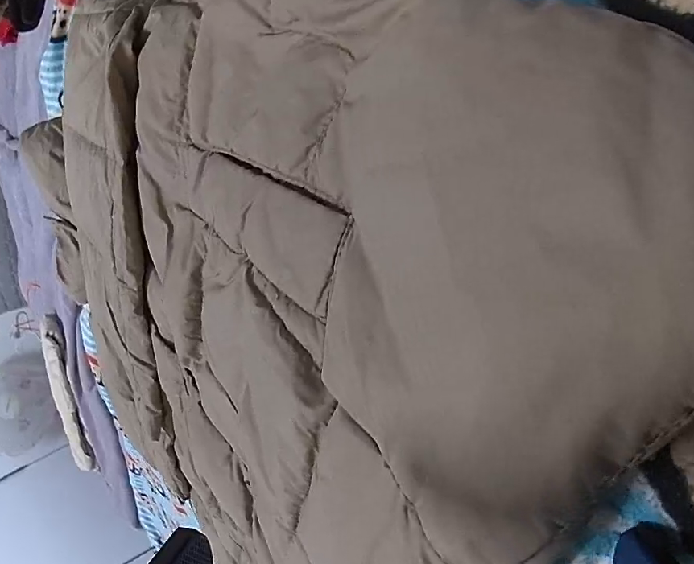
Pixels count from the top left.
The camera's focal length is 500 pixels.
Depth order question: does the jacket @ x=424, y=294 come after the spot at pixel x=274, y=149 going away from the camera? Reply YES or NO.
NO
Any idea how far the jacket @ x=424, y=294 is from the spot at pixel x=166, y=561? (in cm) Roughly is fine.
8 centimeters
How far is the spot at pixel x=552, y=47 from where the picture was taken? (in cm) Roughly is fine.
7 centimeters
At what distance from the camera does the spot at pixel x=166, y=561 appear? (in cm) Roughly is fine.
9 centimeters
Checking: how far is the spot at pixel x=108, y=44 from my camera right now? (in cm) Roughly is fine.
26 centimeters
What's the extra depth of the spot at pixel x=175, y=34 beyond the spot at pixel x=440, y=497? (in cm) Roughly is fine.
11 centimeters
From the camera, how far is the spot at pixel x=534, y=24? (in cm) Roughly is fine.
7 centimeters
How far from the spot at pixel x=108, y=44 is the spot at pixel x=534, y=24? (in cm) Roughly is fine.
29 centimeters
